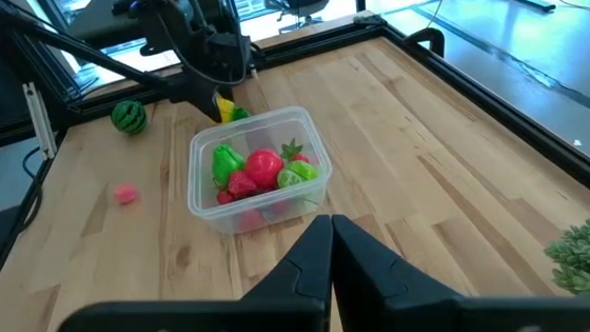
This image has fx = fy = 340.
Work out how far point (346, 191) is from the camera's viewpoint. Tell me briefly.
Approximately 17.5 inches.
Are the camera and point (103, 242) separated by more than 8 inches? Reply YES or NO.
YES
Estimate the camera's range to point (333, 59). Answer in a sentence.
It's about 28.6 inches away.
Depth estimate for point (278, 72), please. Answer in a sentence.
It's 28.7 inches away.
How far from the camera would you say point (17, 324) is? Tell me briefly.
About 14.9 inches.
